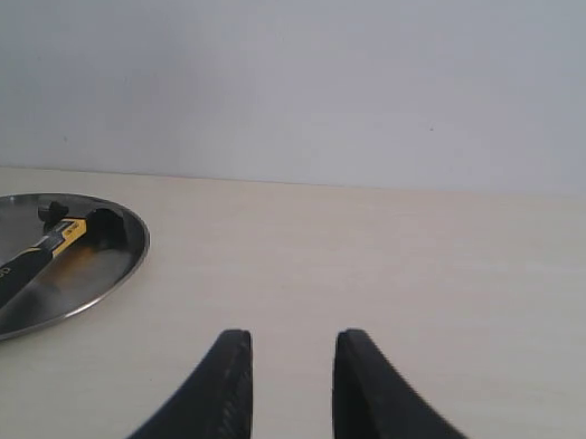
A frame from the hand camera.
[INFO] true distance the point at 176,250 to the point at 423,178: 31.4 centimetres
[INFO] the point at 176,250 camera range: 54.8 centimetres
[INFO] true distance the point at 176,377 to the point at 181,413: 32.9 centimetres
[INFO] the point at 423,178 farther than the point at 181,413 by: 59.2 centimetres
[INFO] front-most of the point at 176,377, the point at 583,150: The point at 176,377
